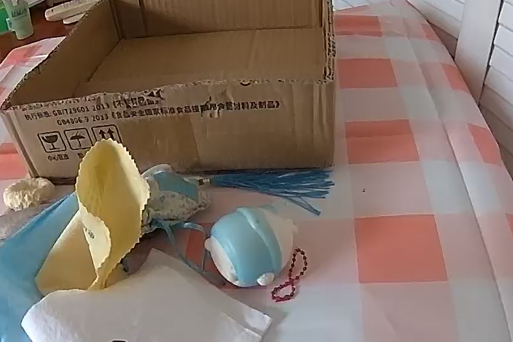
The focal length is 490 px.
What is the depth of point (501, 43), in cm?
42.4
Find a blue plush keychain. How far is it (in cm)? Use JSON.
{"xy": [252, 252], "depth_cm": 26.9}
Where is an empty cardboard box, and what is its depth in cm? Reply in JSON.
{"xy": [180, 128], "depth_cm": 32.8}
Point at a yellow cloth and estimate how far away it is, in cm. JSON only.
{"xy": [102, 213], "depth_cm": 25.6}
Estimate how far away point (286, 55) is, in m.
0.46
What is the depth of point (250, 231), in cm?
26.9
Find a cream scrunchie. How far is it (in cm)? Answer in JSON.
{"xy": [27, 192], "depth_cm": 33.2}
